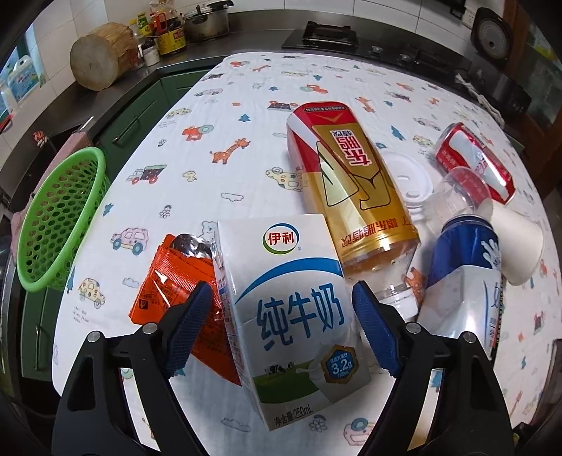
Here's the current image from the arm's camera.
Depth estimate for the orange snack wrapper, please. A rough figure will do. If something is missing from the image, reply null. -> 118 mm
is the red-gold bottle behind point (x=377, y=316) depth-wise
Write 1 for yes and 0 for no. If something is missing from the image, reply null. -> 1
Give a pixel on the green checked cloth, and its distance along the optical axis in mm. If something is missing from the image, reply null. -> null
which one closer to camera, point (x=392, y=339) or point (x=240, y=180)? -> Point (x=392, y=339)
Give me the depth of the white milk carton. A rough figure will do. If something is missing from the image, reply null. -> 94 mm
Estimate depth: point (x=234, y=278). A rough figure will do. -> 92 mm
